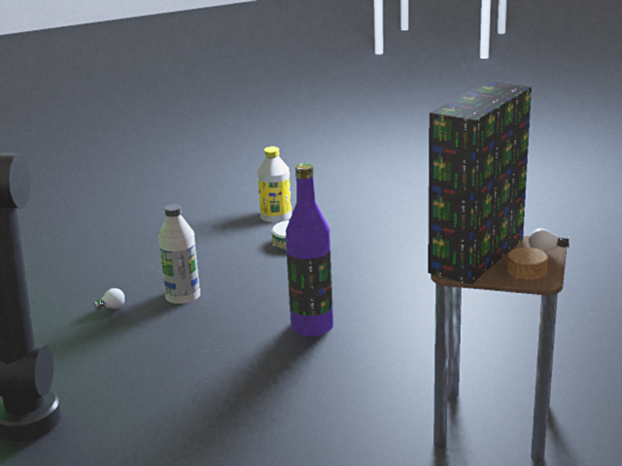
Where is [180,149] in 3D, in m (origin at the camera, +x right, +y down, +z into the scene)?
(-0.353, -0.225, 2.569)

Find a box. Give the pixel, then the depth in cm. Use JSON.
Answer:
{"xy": [477, 180], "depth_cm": 116.9}

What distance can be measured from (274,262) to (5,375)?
672 mm

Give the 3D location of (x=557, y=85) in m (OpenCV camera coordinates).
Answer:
(0.767, -0.459, 2.962)

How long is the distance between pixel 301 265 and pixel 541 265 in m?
0.488

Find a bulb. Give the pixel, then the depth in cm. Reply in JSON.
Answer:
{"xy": [546, 240], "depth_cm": 127.7}

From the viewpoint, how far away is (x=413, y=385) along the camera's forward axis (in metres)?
1.500

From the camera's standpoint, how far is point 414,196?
2202mm

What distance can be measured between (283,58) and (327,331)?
1.938m

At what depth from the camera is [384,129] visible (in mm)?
2650

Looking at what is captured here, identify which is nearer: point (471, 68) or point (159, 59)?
point (471, 68)

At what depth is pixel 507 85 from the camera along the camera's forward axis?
1253 mm

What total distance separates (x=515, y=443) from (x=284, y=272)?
66.4cm

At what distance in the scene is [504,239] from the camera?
4.201 ft

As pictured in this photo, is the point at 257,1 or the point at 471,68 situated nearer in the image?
the point at 471,68

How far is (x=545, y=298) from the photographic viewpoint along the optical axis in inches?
47.74

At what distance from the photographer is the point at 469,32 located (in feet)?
12.018

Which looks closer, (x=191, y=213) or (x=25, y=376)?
(x=25, y=376)

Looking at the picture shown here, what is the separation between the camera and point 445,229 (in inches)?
47.76
